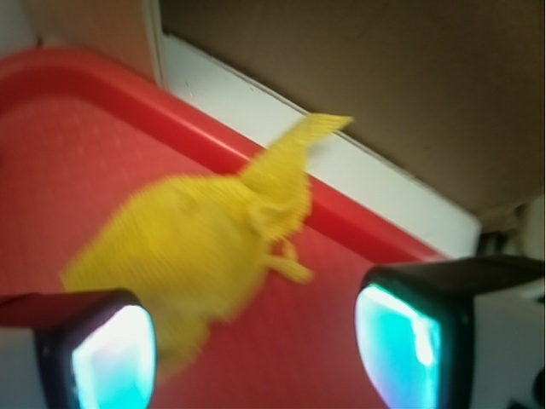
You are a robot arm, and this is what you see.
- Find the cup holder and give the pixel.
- I can't find the cup holder in this picture.
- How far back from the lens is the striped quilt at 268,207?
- The camera can't see the striped quilt from here.
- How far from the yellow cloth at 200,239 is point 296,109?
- Close to 104 mm.
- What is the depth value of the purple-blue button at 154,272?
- I don't see a purple-blue button.
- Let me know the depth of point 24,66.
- About 111 mm.
